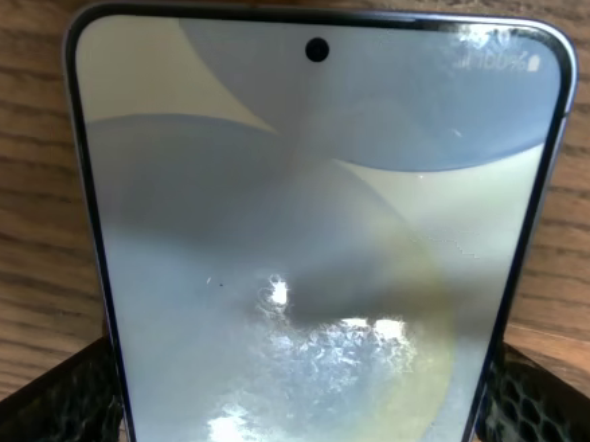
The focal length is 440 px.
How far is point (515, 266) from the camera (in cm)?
7.3
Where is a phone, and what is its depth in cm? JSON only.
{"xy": [317, 145], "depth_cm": 6.4}
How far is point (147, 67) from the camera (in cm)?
6.1
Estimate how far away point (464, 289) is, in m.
0.075
